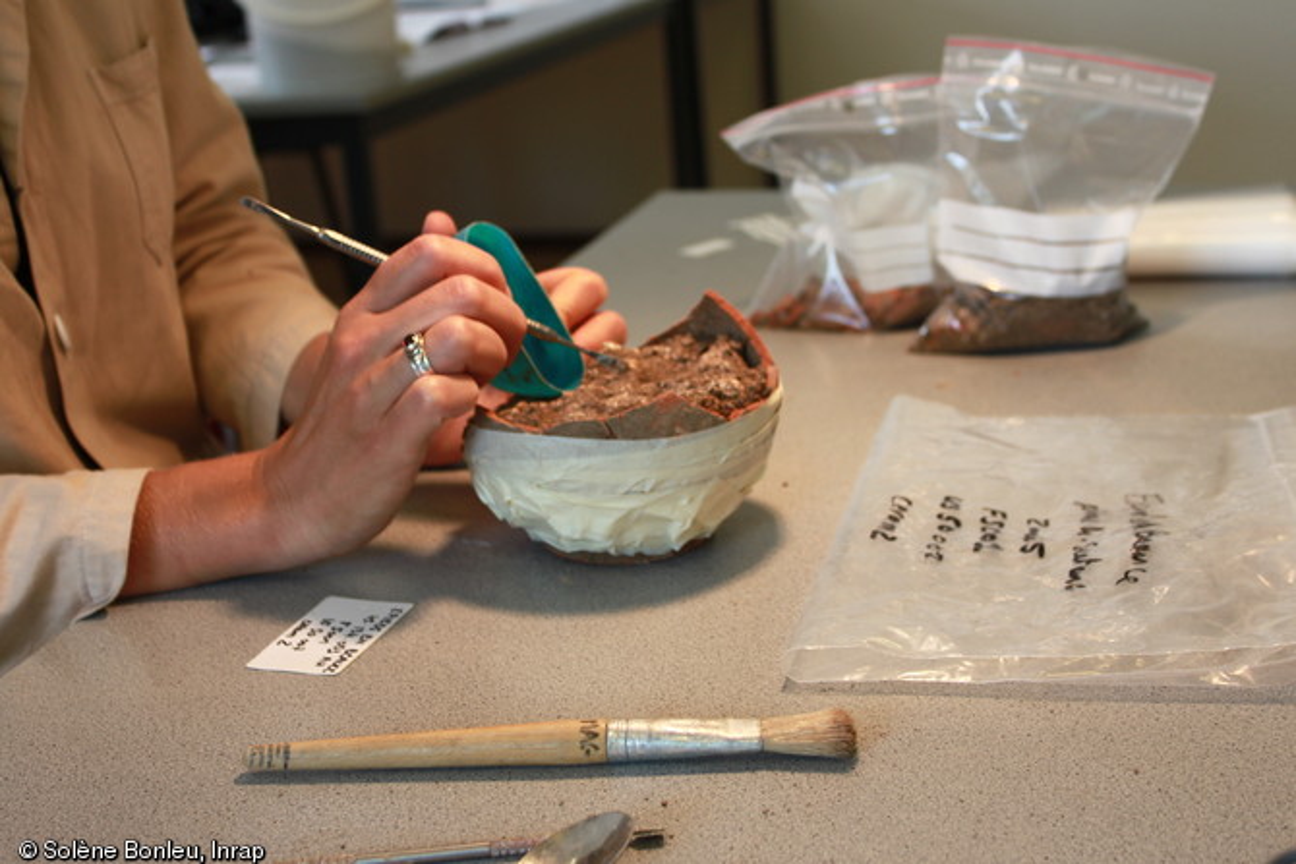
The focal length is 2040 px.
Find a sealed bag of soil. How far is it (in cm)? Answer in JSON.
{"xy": [1047, 188], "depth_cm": 104.5}
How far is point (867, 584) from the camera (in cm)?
78.0
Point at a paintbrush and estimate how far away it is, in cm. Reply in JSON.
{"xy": [569, 745], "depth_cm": 69.0}
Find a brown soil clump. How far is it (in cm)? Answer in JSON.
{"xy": [660, 385], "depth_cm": 82.9}
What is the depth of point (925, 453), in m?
0.889
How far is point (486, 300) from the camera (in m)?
0.781
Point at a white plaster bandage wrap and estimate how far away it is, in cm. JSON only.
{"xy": [619, 482], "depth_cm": 77.5}
